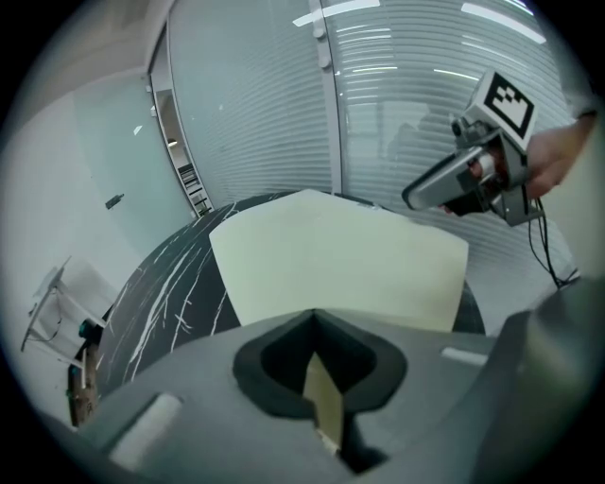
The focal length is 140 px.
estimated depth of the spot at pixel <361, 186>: 0.425 metres
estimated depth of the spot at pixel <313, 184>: 0.512 metres
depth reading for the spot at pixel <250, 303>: 0.128 metres
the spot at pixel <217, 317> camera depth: 0.167 metres
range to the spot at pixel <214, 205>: 1.042 metres
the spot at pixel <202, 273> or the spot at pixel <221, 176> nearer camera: the spot at pixel <202, 273>
